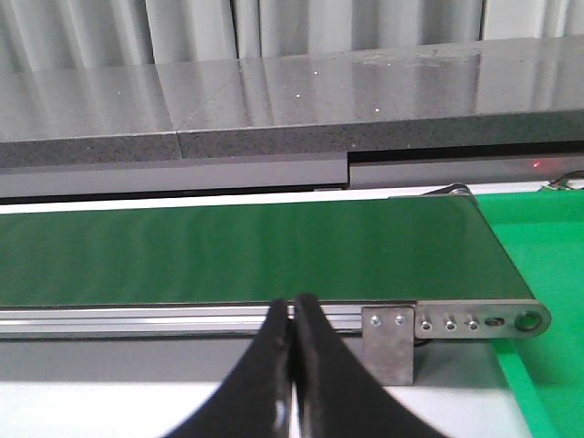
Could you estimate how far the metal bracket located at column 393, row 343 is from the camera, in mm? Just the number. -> 274
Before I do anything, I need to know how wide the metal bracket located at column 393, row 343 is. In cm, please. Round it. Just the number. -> 3
